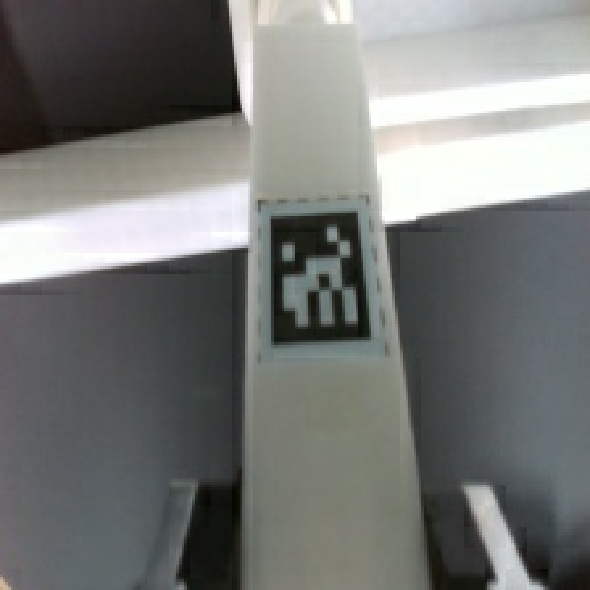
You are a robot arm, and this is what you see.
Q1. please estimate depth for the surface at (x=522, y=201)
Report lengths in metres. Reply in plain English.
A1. It's about 0.218 m away.

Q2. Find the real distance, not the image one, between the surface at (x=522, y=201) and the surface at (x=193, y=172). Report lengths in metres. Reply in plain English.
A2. Approximately 0.167 m.

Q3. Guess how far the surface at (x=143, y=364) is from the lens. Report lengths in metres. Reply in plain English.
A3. Somewhere near 0.269 m.

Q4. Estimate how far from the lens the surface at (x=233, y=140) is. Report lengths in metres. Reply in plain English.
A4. Close to 0.189 m.

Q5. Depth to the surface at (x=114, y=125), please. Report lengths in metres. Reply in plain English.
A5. The surface at (x=114, y=125) sits about 0.197 m away.

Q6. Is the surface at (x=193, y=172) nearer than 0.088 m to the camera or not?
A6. Nope

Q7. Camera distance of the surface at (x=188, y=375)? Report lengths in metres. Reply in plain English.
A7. Somewhere near 0.274 m.

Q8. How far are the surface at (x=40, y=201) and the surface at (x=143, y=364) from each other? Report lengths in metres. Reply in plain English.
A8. roughly 0.098 m

